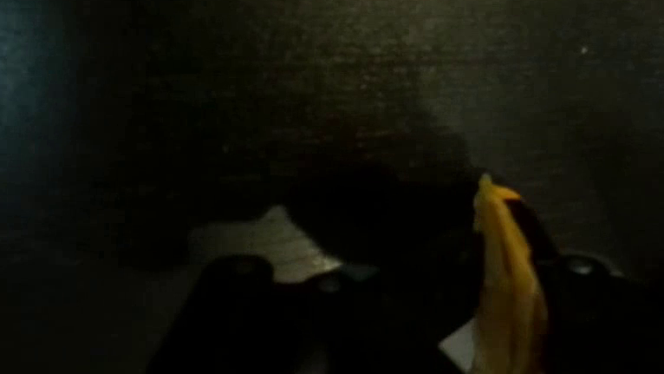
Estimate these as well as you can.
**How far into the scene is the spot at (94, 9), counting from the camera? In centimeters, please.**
12.4 cm

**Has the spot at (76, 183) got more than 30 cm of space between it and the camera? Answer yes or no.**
No

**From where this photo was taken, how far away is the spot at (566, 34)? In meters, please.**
0.169 m

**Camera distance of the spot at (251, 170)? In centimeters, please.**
14.8 cm

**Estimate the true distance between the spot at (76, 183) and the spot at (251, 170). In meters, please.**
0.037 m

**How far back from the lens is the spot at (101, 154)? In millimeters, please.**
135 mm

